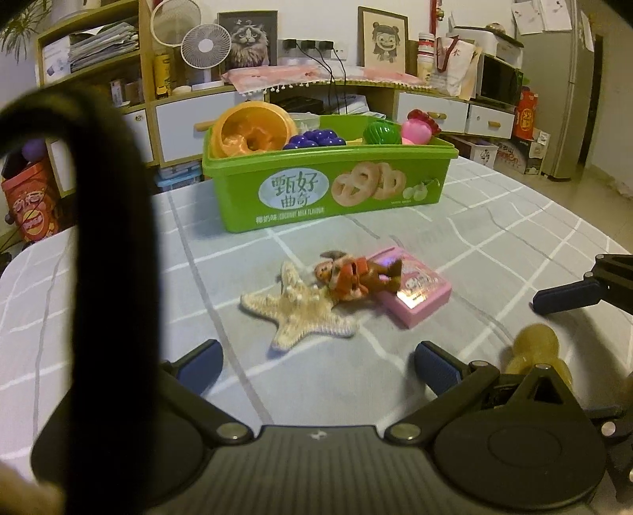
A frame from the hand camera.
Query: closest to cam between the surface at (527,167) and the surface at (167,47)?
Result: the surface at (167,47)
Query: I'm checking: the surface at (285,217) further than 50 cm from the camera? Reply YES or NO.
Result: NO
Query: closer to camera: the surface at (364,242) or the surface at (349,279)?
Result: the surface at (349,279)
Query: Is the camera closer to the surface at (343,41) than to the surface at (515,183)? Reply YES or NO.
Result: NO
